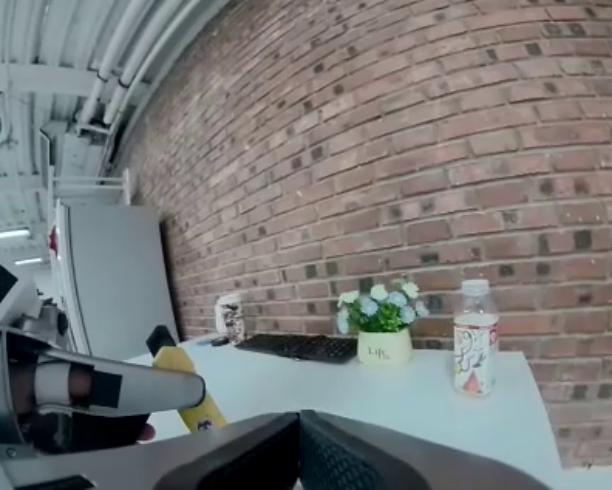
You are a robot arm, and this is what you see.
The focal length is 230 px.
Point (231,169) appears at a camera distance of 36.9 in.
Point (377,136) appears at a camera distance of 23.5 in.
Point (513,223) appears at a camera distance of 16.4 in.
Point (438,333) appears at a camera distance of 19.6 in.
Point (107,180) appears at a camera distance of 62.3 in.
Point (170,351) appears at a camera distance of 5.8 in.
